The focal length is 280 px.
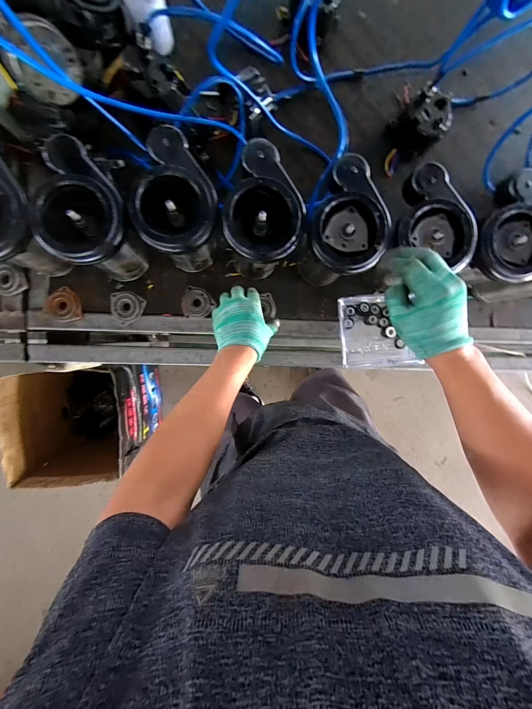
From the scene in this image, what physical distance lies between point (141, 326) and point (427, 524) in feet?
1.83

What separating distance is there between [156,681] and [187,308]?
50.4 centimetres

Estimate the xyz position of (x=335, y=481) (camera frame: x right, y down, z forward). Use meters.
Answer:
(0.076, 0.139, 0.303)

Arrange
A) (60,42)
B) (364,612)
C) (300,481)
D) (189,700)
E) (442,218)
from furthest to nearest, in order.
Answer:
(60,42)
(442,218)
(300,481)
(364,612)
(189,700)

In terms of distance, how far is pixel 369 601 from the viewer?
0.18 metres

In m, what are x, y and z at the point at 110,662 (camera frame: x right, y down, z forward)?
(-0.098, 0.193, 0.174)

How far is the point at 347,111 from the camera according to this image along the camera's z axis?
0.56 m

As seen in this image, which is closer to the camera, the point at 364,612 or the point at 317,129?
the point at 364,612

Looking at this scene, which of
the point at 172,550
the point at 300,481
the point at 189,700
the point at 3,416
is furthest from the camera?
the point at 3,416

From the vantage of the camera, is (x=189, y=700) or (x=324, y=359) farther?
(x=324, y=359)

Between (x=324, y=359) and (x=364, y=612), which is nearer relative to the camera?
(x=364, y=612)

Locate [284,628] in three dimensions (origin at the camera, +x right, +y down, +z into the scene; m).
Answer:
(0.011, 0.164, 0.165)

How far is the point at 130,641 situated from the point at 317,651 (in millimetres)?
126

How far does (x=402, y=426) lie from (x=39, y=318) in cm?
152.4

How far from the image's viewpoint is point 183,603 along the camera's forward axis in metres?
0.19

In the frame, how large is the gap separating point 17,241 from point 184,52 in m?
0.52

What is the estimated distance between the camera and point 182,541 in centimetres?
25.5

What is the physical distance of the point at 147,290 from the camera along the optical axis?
0.57m

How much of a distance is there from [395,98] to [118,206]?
0.59 metres

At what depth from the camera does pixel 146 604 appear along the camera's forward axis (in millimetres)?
205

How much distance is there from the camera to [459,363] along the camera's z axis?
332mm

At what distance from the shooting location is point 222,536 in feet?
0.76

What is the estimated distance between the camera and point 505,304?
60.4 cm
